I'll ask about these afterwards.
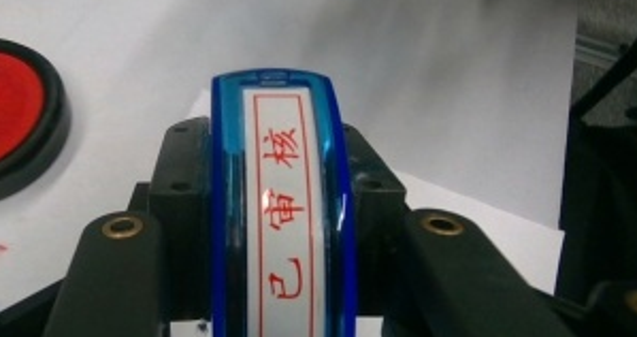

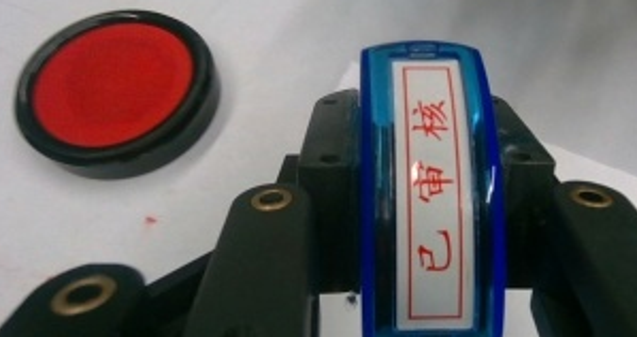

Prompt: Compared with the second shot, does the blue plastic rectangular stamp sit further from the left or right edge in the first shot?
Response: Right.

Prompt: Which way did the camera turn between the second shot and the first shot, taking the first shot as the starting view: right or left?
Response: Left.

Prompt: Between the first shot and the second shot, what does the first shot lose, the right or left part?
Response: Left.

